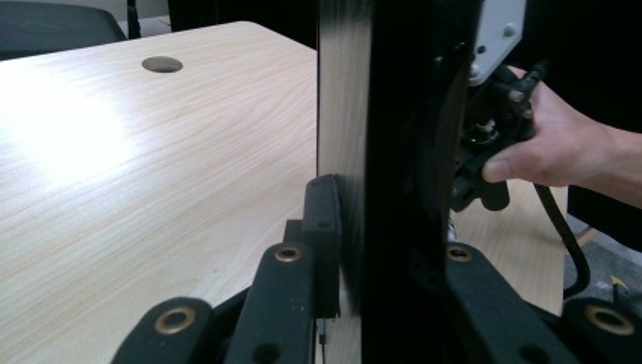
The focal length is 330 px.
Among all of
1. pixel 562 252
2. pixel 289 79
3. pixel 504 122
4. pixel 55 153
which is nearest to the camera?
pixel 504 122

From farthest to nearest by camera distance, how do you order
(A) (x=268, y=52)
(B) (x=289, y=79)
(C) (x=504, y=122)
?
(A) (x=268, y=52)
(B) (x=289, y=79)
(C) (x=504, y=122)

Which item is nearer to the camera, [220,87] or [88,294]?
[88,294]

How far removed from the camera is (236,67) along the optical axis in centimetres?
47.5

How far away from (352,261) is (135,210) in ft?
0.80

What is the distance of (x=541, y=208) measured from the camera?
37.3 cm

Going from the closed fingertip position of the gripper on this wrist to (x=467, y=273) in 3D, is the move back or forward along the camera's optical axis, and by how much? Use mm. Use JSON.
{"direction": "back", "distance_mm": 44}

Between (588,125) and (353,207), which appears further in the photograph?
(588,125)

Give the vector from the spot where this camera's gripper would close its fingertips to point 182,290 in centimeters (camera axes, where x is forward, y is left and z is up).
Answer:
(10.5, 10.3, -6.5)

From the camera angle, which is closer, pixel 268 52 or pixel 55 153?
pixel 55 153

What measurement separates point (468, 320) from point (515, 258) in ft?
0.97

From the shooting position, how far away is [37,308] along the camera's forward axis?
19.3 cm

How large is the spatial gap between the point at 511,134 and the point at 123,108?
36.5 centimetres

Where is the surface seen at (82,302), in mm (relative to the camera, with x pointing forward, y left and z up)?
(200, 147, -74)

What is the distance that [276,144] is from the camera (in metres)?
0.36

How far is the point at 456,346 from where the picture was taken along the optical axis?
0.06m

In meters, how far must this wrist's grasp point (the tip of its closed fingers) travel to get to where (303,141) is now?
0.27

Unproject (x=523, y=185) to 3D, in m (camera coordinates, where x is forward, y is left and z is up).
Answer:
(0.400, -0.247, -0.004)

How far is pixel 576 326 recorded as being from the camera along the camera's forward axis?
0.189 feet

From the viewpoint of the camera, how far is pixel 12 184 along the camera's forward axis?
25.2 cm

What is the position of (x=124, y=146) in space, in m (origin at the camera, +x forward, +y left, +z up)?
(0.309, 0.186, 0.034)

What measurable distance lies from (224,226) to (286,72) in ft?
1.02

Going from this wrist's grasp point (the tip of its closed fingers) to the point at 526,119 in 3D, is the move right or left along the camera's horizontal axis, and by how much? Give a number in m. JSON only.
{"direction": "right", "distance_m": 0.114}

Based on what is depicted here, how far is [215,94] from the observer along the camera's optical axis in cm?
40.8

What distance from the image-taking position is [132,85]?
38.6 centimetres

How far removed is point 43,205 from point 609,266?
172.2cm

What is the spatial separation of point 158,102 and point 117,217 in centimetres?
17.2
